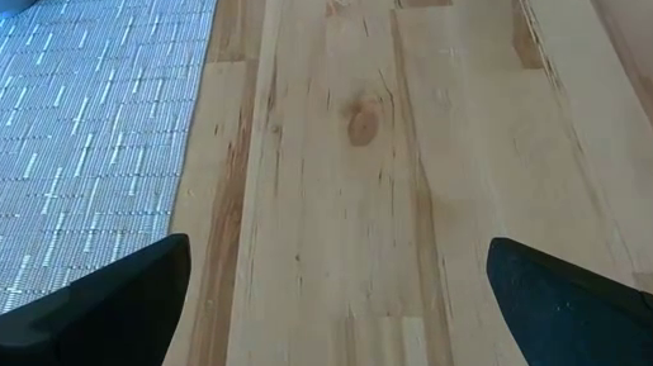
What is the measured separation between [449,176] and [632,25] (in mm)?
174

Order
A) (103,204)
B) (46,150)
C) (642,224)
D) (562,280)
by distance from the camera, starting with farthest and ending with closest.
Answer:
1. (46,150)
2. (103,204)
3. (642,224)
4. (562,280)

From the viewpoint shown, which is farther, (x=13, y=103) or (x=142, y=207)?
(x=13, y=103)

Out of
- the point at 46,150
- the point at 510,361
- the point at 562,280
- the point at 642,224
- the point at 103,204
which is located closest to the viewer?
the point at 562,280

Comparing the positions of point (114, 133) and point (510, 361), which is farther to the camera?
point (114, 133)

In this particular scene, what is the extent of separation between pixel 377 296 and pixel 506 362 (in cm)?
6.1

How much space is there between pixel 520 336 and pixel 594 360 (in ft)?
0.070

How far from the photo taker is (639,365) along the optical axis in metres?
0.066

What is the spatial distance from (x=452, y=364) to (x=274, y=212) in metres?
0.113

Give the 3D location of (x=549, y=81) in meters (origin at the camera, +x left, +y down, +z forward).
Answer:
(-0.136, -0.062, 0.256)

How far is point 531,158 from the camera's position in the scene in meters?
0.230

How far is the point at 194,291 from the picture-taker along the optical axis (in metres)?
0.203

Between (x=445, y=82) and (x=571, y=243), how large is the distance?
0.384 ft

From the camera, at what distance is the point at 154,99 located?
0.269m

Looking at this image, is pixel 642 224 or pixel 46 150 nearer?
pixel 642 224

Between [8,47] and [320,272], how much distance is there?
306mm

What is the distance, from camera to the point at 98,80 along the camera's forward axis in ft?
0.926

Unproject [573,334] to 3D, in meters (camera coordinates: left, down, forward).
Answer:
(-0.047, 0.029, 0.080)

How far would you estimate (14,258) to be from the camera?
217mm

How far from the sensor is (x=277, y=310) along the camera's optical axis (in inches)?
7.70

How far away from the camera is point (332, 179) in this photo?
0.230 metres

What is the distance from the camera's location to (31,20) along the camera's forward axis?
12.75 inches

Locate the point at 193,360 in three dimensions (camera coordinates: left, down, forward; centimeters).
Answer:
(6.2, 8.2, 18.6)
